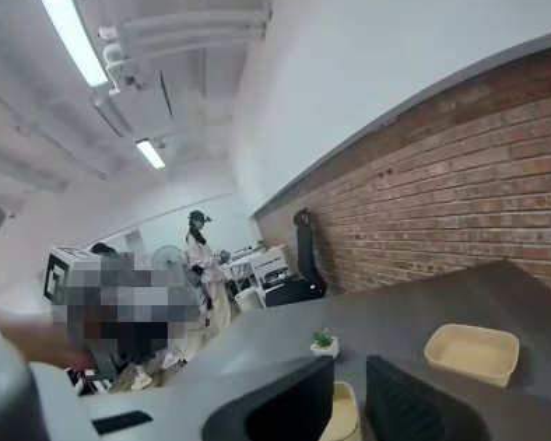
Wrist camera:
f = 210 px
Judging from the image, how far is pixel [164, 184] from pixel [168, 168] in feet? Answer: About 1.1 ft apart.
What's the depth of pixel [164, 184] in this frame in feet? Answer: Maybe 15.8 ft.
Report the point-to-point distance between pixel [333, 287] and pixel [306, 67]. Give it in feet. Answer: My estimate is 6.3 ft.
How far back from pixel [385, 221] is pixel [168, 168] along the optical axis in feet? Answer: Pixel [168, 168] is 12.3 ft farther back.
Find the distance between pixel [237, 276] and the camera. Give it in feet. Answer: It's roughly 10.8 ft from the lens.
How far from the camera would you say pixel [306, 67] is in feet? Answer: About 3.9 ft.
